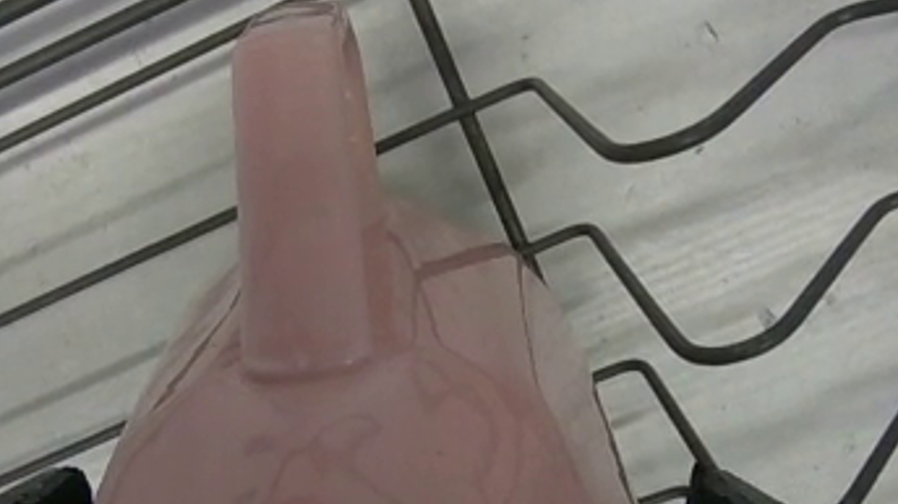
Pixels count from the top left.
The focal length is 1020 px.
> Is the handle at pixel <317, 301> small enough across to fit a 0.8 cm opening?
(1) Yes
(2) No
2
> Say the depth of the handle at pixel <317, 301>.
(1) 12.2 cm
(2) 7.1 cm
1
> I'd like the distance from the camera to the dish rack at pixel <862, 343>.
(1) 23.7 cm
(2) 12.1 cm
1
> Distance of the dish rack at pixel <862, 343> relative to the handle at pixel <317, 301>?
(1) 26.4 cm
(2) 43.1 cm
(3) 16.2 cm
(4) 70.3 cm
3
